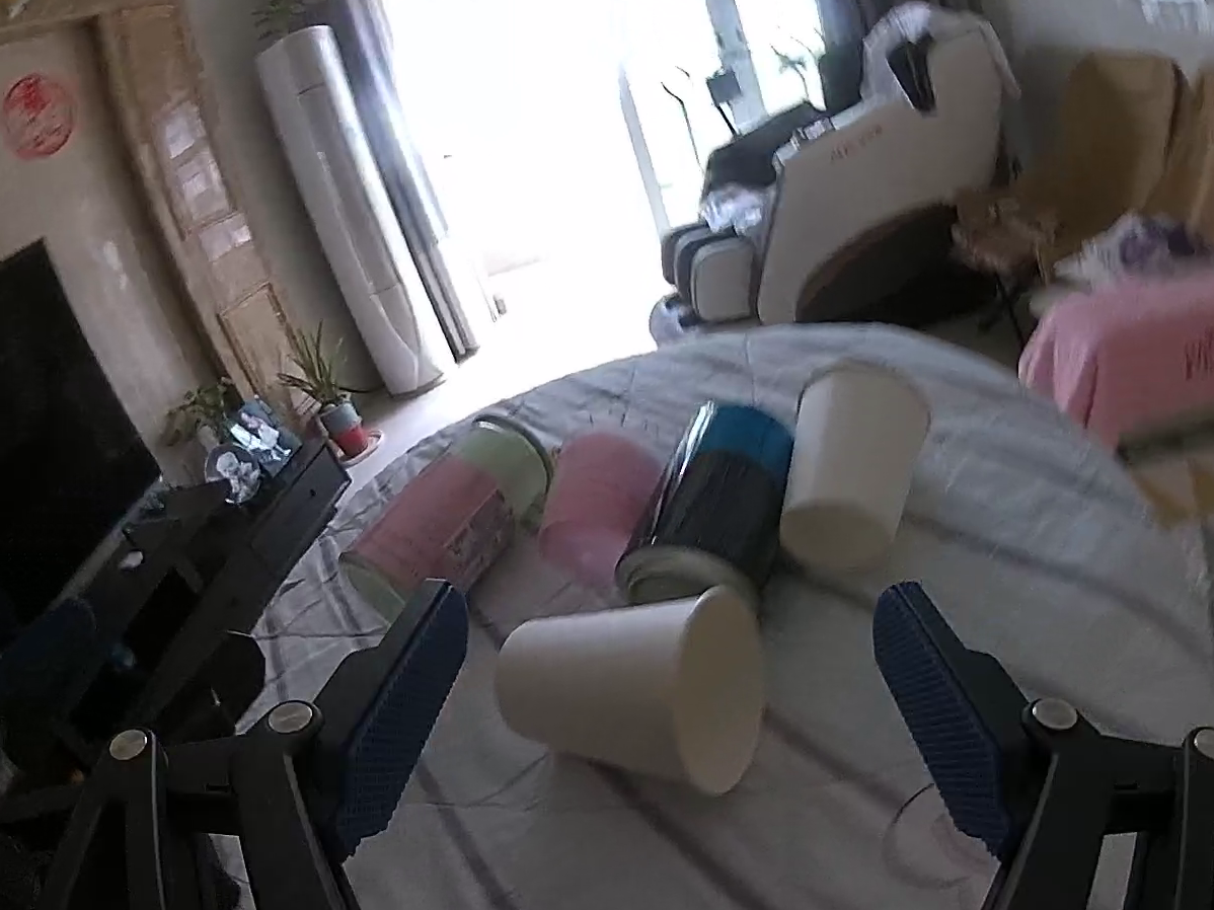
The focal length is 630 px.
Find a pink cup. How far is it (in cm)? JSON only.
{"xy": [608, 476], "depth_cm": 31.7}
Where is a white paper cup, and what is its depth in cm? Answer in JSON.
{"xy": [659, 691], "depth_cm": 17.7}
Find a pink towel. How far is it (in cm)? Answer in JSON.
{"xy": [1126, 358], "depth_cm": 64.8}
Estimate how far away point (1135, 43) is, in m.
1.127
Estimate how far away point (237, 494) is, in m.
1.552
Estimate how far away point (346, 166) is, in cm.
220.7
